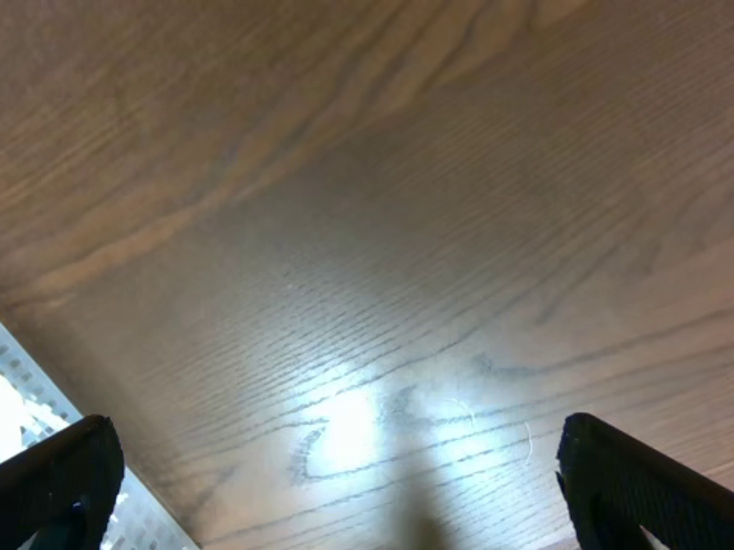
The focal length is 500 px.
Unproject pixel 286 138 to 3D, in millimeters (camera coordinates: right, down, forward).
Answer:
(-54, -91, 326)

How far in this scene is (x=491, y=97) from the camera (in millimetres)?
319

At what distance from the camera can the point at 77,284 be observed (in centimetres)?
35.4

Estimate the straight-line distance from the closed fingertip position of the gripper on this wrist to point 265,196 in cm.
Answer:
26.5

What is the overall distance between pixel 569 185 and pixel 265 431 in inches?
11.22

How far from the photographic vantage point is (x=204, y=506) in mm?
408

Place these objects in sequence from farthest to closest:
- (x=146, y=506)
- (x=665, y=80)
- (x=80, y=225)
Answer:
(x=146, y=506)
(x=80, y=225)
(x=665, y=80)

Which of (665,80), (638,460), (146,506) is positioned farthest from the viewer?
(146,506)

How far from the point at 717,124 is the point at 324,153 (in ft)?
0.811

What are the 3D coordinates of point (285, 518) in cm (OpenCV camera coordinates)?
(-6.9, 20.4, 41.1)

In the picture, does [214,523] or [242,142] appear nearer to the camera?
[242,142]

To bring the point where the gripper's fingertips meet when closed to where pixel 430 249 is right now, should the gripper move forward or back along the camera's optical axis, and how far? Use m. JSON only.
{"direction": "forward", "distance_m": 0.252}

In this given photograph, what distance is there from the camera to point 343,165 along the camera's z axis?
0.331 m

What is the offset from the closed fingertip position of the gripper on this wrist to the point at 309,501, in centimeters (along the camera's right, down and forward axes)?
(-4.0, 15.2, 31.1)

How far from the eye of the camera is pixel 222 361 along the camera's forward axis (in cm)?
37.0

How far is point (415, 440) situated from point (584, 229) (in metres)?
0.198

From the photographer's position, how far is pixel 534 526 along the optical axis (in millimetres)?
410

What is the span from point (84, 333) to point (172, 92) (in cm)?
19.4

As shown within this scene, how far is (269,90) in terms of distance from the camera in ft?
1.042

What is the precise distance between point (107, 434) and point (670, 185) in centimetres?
35.7

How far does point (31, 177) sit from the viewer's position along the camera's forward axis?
33.2cm

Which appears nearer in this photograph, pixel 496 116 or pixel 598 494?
pixel 598 494

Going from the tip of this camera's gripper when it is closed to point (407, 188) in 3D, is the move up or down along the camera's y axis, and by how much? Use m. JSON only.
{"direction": "up", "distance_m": 0.092}

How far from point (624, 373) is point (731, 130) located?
0.174 meters

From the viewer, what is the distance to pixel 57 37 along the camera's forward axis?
0.307m

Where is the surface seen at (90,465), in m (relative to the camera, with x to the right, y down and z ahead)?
(-0.048, 0.033, 0.082)

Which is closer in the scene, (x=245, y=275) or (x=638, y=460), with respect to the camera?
(x=638, y=460)
